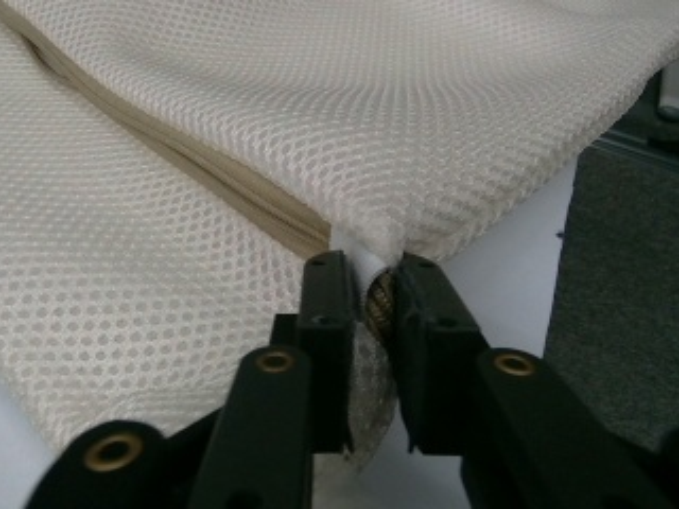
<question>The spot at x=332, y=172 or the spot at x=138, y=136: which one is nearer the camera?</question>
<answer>The spot at x=332, y=172.</answer>
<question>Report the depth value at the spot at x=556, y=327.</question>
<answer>946 millimetres.</answer>
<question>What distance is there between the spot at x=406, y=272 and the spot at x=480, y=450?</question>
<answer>38 millimetres.</answer>
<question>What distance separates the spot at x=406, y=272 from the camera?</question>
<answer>95 millimetres.</answer>
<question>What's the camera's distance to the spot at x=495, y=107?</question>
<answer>171 millimetres.</answer>
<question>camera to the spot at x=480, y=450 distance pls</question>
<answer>67 millimetres.</answer>
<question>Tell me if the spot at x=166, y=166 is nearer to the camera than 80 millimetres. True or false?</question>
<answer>False.</answer>
